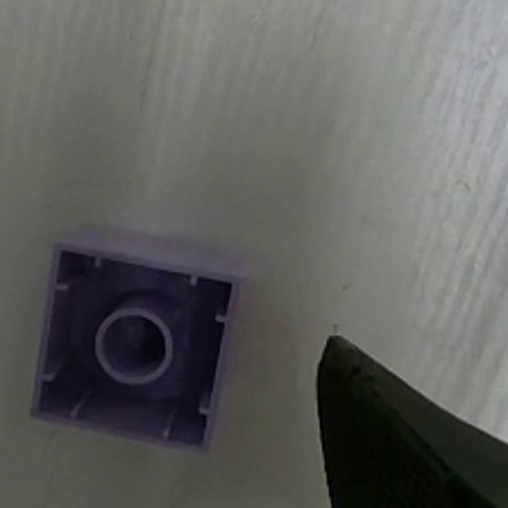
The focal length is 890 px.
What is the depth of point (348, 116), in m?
0.16
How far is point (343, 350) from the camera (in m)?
0.14
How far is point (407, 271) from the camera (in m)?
0.16
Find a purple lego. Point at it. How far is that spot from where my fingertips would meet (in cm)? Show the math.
Where the fingertips would meet: at (114, 357), depth ≈ 14.9 cm
Purple lego: at (139, 307), depth ≈ 14.7 cm
Forward = object depth − fingertip depth = 14.7 − 14.9 = -0.2 cm
Right of the fingertips ≈ 0.4 cm
Down from the fingertips ≈ -0.8 cm
Total distance = √(forward² + right² + down²) = √((-0.2)² + 0.4² + (-0.8)²) = 0.9 cm
